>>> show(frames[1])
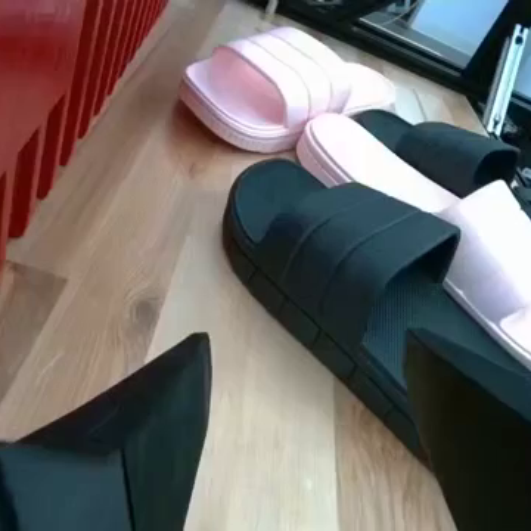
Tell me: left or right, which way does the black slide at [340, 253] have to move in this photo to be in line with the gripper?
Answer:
left
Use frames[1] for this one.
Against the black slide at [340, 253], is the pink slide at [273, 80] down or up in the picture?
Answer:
up
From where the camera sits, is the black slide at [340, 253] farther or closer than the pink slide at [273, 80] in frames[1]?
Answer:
closer
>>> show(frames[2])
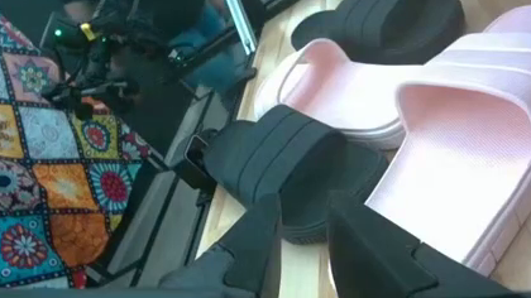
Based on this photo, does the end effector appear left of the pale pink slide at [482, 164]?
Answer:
Yep
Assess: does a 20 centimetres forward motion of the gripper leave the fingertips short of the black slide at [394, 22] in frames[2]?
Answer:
Yep
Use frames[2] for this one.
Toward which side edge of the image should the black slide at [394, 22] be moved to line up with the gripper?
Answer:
left
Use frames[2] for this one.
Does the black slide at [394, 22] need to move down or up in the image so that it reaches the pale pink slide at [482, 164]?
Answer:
down
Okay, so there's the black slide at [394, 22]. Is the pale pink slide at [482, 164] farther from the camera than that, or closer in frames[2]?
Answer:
closer
